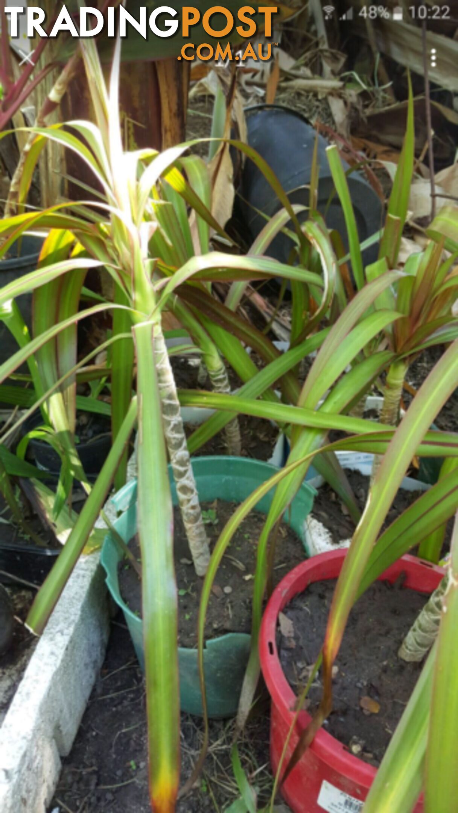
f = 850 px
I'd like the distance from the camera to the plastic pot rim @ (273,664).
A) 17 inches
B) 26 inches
B
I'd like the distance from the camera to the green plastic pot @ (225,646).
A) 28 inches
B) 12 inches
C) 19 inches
A
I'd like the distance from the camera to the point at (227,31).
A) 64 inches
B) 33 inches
B
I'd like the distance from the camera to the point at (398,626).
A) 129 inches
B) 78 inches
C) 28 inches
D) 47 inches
C
